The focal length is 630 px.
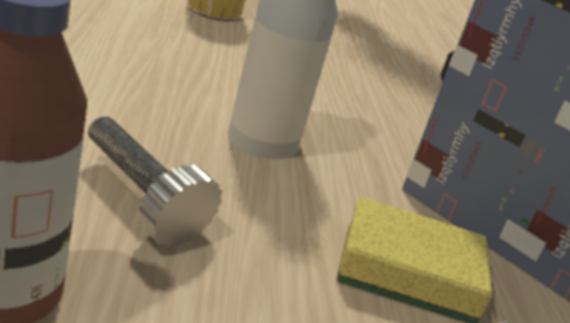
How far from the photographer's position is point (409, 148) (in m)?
0.579

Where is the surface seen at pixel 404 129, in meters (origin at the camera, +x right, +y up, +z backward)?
(0.120, 0.031, -0.609)

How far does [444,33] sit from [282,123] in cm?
51.8

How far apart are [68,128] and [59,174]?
2.3 centimetres

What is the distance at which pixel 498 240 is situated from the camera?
46.5cm

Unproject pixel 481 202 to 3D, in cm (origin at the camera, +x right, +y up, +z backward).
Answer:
(15.1, -3.2, -46.6)

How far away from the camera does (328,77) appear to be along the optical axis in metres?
0.672

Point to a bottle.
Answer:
(13, 162)

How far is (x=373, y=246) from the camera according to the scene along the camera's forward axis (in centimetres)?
39.8

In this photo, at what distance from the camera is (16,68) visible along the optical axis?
0.266 metres

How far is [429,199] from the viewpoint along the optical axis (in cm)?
49.9

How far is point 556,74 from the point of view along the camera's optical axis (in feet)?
1.310

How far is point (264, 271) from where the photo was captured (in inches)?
15.82
